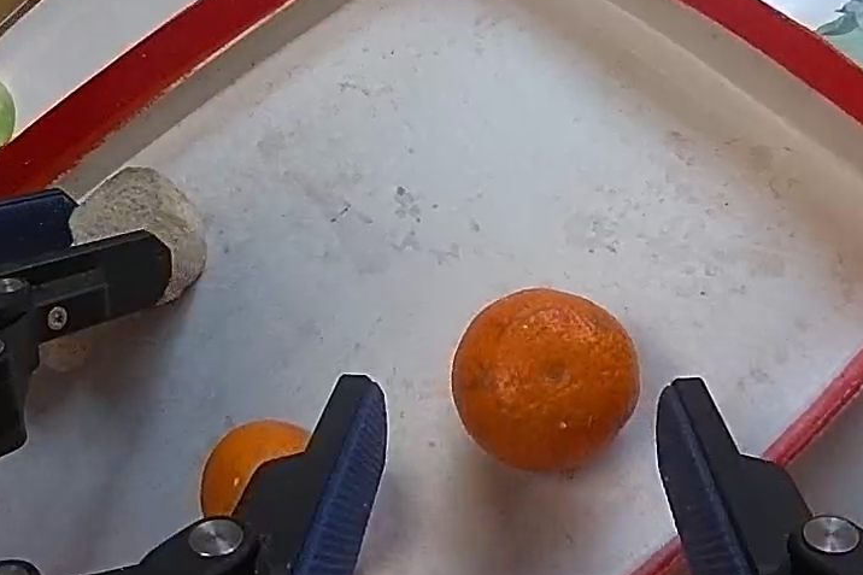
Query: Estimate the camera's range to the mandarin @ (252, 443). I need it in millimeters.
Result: 134 mm.
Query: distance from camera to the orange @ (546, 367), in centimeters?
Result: 13.3 cm.
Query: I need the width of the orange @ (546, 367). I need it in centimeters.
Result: 3.5 cm.
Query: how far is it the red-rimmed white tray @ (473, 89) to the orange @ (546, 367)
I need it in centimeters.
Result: 10.3 cm.
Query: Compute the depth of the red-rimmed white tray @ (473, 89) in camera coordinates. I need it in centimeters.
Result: 21.3 cm.
